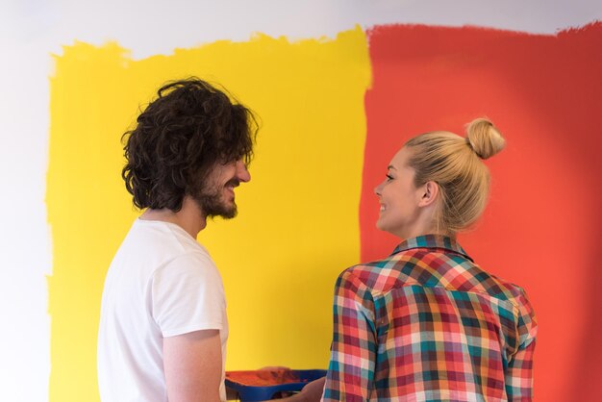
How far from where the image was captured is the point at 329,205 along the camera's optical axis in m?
1.79

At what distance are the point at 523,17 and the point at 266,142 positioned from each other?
777 mm

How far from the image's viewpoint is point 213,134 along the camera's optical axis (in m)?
1.18

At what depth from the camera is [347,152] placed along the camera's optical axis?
1.80m

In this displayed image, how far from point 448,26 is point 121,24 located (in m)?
0.87

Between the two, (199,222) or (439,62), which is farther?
(439,62)

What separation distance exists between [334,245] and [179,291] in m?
0.78

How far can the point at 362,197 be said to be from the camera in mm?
1799

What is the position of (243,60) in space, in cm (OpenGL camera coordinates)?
(-15, 37, -179)

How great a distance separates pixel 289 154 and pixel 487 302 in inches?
28.9

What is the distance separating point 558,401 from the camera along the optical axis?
1784mm

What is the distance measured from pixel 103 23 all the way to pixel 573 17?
1.27 metres

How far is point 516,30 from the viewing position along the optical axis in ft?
6.00

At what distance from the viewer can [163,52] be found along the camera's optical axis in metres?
1.78

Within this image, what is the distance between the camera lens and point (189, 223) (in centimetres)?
119

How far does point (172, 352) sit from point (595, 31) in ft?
4.78

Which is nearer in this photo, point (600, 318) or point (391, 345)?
point (391, 345)

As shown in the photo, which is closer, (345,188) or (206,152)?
(206,152)

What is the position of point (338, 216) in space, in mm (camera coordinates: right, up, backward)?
(98, -42, -1791)

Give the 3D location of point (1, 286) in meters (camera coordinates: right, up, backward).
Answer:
(-0.77, -0.22, -1.73)

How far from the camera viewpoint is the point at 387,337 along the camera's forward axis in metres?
1.21
